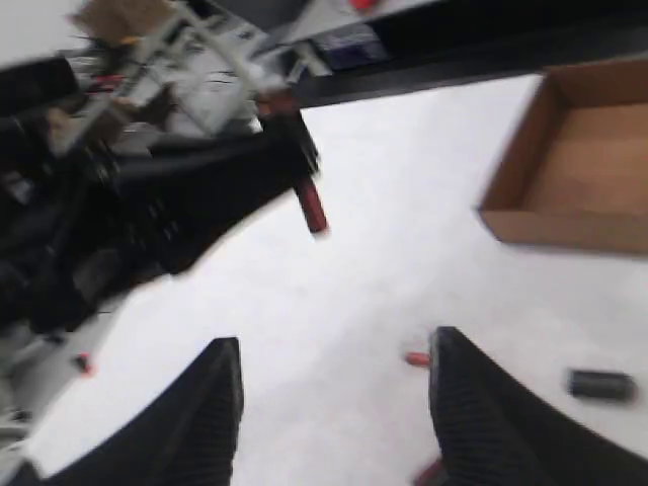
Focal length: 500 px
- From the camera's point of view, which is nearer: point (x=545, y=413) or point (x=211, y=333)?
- Point (x=545, y=413)
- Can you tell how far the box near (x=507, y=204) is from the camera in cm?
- About 42.7 cm
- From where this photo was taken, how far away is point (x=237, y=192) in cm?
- About 23.8 cm
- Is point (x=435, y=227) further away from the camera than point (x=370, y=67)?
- No
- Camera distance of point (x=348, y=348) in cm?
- About 46.4 cm
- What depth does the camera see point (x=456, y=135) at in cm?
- About 53.2 cm
